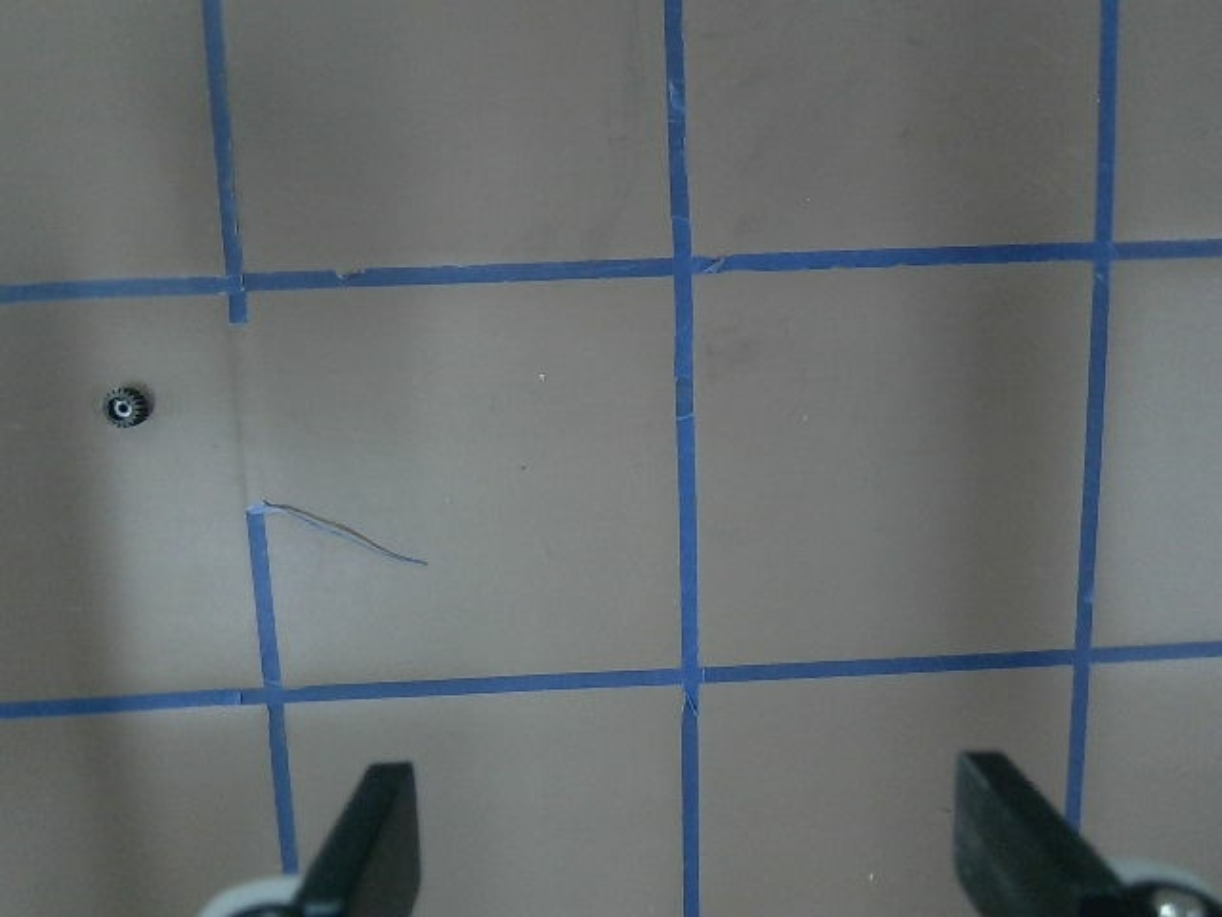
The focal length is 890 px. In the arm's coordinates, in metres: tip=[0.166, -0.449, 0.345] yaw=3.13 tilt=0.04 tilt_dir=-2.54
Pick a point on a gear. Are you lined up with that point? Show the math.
Gear: at (125, 405)
Spot straight below the gripper: (617, 505)
Error right in the picture ≈ -0.272 m
Error up in the picture ≈ 0.066 m
Picture right, in the arm's axes = (cos(yaw), sin(yaw)) = (cos(3.13), sin(3.13)) = (-1.000, 0.012)
Picture up, in the arm's axes = (-sin(yaw), cos(yaw)) = (-0.012, -1.000)
Move = error right · picture right + error up · picture up = -0.272 · (-1.000, 0.012) + 0.066 · (-0.012, -1.000) = (0.271, -0.069) m
Target = tip + move = (0.166, -0.449) + (0.271, -0.069) = (0.437, -0.518) m
Length of the move = √(0.271² + (-0.069)²) = 0.280 m
Lined up (within 0.02 m)? 0.280 ≥ 0.02, so no
